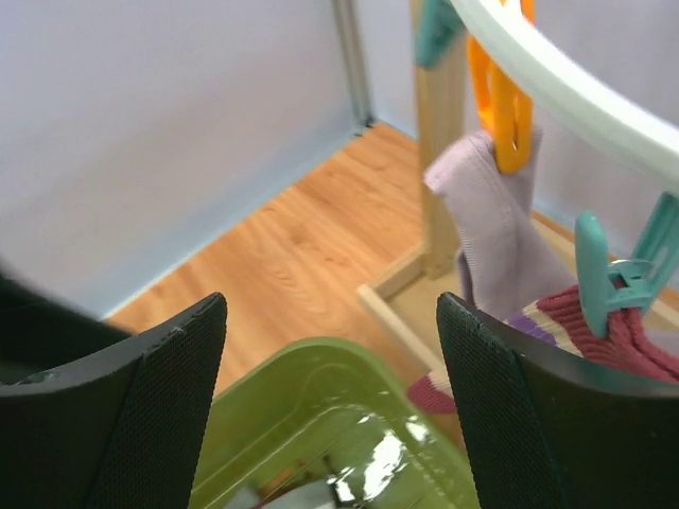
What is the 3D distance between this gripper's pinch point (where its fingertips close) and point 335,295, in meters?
0.43

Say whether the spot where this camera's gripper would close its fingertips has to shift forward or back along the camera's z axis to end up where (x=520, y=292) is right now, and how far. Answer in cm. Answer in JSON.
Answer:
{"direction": "forward", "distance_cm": 4.7}

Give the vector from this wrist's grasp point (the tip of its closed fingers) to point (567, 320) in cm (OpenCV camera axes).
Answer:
(9.2, 0.6, 1.0)

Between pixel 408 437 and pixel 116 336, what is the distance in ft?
0.98

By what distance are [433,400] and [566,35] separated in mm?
397

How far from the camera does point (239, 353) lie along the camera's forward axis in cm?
56.1

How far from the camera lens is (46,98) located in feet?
1.58

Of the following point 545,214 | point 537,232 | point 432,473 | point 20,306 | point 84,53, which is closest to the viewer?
point 537,232

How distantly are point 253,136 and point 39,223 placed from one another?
1.107ft

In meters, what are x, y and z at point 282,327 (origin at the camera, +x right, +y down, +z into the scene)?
(-0.072, 0.103, 0.571)

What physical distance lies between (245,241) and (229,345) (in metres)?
0.18

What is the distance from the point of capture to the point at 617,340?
0.460 feet

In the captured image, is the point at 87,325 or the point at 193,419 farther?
the point at 87,325

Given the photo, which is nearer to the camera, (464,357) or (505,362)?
(505,362)

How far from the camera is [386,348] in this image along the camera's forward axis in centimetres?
52.1

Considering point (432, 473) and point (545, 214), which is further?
point (545, 214)

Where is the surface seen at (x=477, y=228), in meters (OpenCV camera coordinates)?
(0.061, -0.010, 0.175)

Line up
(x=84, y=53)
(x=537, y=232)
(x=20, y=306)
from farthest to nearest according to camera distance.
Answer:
(x=84, y=53) > (x=20, y=306) > (x=537, y=232)

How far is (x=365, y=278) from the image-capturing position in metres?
0.59

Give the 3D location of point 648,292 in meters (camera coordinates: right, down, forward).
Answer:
(0.105, 0.013, 0.136)

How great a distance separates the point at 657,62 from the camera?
0.38 m

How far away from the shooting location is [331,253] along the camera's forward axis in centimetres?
62.5

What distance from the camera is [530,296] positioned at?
0.649 feet

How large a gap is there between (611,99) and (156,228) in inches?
26.86

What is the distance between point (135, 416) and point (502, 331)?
88 millimetres

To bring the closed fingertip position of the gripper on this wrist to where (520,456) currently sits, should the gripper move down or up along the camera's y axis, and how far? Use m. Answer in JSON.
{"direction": "down", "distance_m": 0.022}

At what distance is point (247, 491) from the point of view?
0.43m
